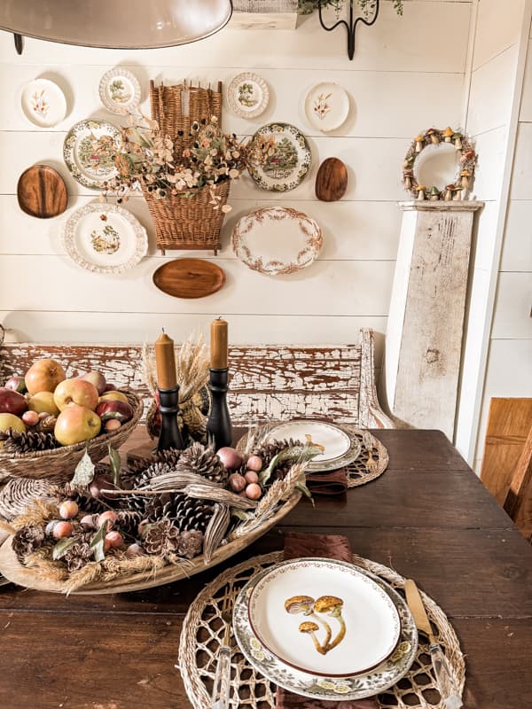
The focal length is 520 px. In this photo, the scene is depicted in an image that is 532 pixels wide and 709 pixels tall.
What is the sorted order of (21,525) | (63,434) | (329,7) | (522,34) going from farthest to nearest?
(329,7)
(522,34)
(63,434)
(21,525)

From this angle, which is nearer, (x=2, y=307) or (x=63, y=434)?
(x=63, y=434)

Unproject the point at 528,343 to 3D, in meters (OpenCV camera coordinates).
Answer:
(0.92, -0.04, 1.83)

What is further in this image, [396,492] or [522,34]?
[522,34]

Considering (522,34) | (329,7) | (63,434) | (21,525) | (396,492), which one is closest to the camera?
(21,525)

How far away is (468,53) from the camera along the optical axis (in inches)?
76.6

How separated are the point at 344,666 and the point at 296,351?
4.92 ft

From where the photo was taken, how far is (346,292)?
2156 mm

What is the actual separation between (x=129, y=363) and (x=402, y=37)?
64.1 inches

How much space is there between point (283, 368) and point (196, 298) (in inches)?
18.0

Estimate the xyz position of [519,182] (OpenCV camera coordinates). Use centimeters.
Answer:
(82, -56, 168)

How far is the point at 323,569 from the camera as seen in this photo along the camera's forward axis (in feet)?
2.68

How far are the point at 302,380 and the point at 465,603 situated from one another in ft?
4.45

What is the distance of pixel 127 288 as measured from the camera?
84.0 inches

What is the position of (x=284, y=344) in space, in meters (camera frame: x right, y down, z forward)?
(0.08, -0.04, 2.16)

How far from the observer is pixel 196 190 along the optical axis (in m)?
1.78

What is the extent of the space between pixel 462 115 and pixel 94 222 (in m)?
1.49

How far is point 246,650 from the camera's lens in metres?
0.68

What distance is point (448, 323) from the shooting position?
1921 mm

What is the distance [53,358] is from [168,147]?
0.95 metres

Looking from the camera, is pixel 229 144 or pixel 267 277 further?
pixel 267 277

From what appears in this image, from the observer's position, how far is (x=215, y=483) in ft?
2.70

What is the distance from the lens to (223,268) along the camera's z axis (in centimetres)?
211
